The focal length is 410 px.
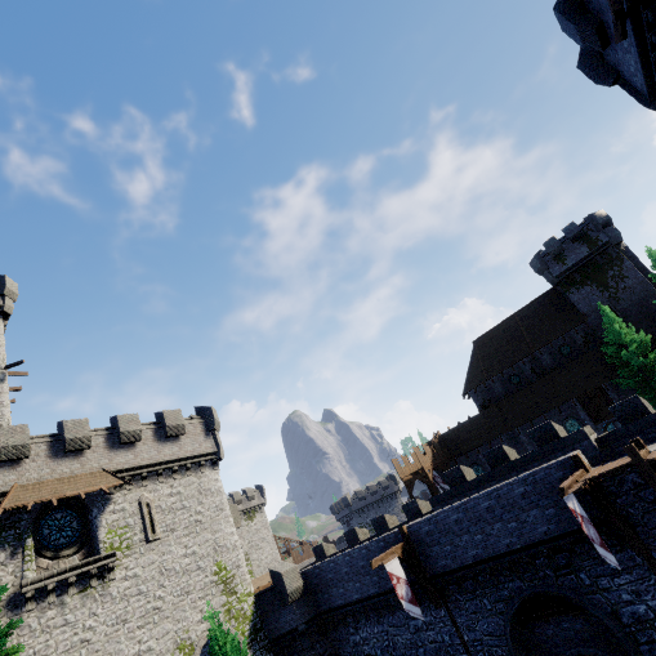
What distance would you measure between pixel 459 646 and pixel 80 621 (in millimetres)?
18691

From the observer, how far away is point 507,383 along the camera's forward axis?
46.7 meters

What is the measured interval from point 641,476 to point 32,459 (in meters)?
28.8

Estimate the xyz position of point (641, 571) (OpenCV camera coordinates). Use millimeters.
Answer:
(12140, 9449, 16160)

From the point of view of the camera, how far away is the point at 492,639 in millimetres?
19692

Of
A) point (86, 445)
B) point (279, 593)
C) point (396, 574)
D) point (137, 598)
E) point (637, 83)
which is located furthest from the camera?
point (279, 593)

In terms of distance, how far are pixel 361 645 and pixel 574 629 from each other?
12280 millimetres

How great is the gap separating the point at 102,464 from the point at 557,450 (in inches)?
992

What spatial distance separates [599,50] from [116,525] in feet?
101

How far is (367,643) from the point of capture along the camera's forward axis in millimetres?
24360

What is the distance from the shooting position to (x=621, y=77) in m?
15.5

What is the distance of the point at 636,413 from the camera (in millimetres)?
19531

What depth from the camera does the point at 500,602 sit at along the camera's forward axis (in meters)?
19.6

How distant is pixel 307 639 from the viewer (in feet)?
82.2

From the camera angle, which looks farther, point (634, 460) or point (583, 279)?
point (583, 279)

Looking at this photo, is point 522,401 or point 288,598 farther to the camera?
point 522,401

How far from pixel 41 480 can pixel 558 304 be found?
156 feet

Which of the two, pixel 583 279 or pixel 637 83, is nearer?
pixel 637 83

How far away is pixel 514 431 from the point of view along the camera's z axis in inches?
1695

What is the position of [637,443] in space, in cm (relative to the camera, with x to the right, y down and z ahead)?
(1205, 453, 1627)

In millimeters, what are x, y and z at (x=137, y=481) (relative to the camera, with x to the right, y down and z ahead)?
(-11767, 9463, 25191)

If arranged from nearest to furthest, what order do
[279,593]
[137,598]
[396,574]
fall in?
[396,574]
[137,598]
[279,593]

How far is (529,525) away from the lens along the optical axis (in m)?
18.5
